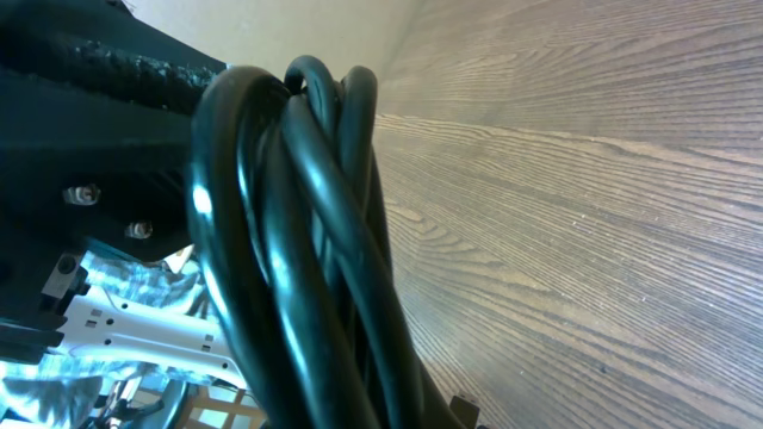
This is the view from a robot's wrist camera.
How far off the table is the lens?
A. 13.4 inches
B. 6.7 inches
A
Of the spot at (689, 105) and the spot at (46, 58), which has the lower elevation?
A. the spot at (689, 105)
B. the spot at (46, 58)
A
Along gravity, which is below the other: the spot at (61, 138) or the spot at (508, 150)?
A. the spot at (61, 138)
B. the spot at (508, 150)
B
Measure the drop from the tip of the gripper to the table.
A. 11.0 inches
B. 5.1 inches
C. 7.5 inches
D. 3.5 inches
A
